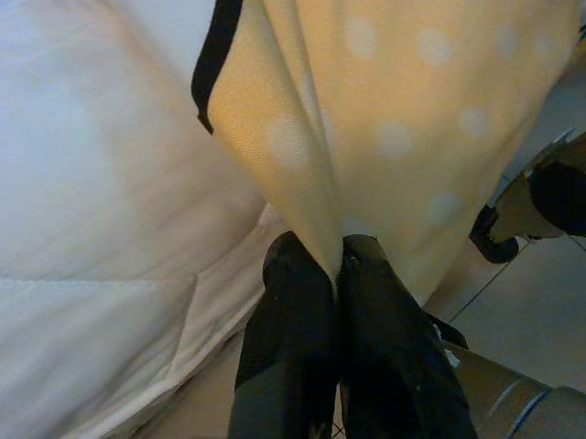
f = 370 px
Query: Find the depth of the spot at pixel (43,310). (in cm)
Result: Looks like 13.2 cm.
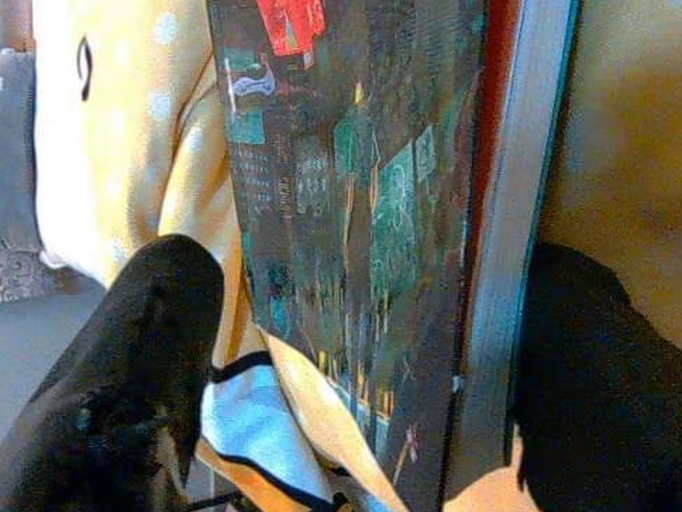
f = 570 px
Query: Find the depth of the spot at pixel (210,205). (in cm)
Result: Looks like 21.3 cm.
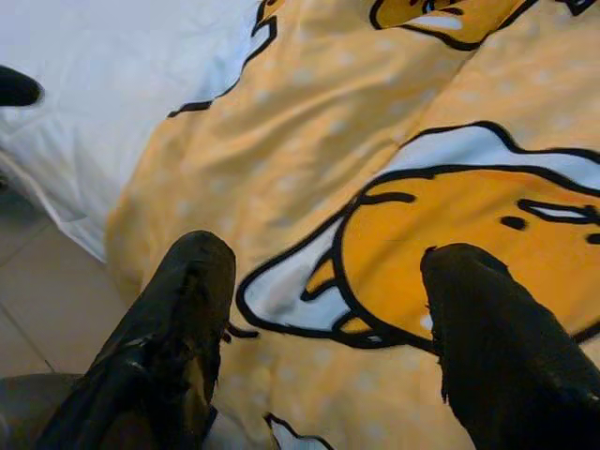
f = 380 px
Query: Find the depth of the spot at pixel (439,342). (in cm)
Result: Looks like 9.2 cm.
